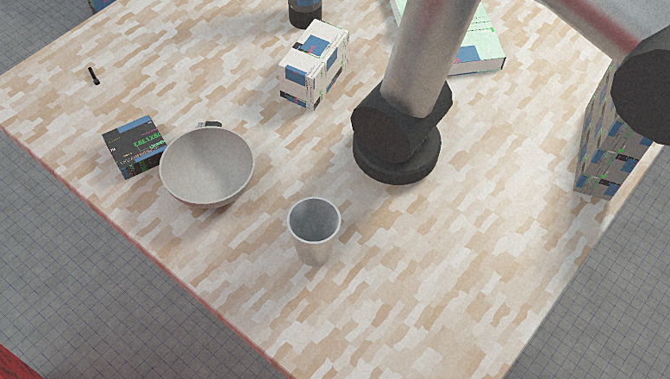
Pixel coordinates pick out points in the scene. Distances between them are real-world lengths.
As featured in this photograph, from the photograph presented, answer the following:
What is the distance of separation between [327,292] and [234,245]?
0.496ft

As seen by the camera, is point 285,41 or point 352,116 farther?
point 285,41

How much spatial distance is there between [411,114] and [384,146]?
0.242ft

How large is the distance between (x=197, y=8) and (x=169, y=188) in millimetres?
418

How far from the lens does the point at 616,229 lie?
78.19 inches

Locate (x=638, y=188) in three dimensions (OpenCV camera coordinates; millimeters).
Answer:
(994, -4, 2071)

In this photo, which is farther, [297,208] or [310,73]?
[310,73]

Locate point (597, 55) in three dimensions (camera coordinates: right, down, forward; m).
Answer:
(0.470, -0.240, 1.134)

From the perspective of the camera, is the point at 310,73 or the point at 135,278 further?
the point at 135,278

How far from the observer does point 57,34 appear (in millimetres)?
2391

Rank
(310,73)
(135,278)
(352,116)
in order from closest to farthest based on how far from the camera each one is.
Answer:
1. (352,116)
2. (310,73)
3. (135,278)

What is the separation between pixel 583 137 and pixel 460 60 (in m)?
0.237

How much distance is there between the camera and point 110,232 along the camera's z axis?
1.948 metres

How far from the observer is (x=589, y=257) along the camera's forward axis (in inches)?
76.00

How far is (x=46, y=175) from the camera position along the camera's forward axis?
2054 mm

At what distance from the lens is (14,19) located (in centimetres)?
242.7

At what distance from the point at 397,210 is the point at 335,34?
312 millimetres

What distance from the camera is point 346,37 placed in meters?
1.043

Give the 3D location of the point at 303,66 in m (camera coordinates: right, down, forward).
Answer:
(-0.050, -0.192, 0.999)

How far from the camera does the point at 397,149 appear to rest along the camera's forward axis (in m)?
0.901

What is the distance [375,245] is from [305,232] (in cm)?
10.3

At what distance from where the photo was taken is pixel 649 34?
0.538 m

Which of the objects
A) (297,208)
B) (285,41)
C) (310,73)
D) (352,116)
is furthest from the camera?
(285,41)
